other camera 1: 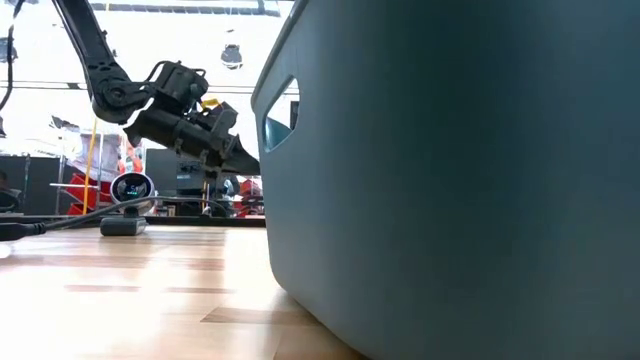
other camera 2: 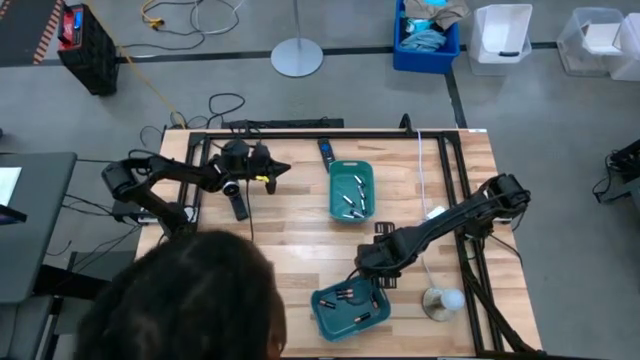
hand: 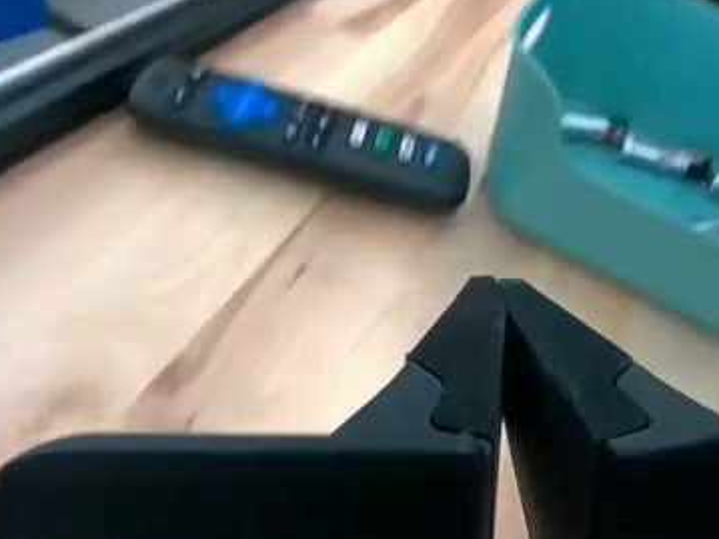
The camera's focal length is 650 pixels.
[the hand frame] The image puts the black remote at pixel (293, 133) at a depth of 26 cm.
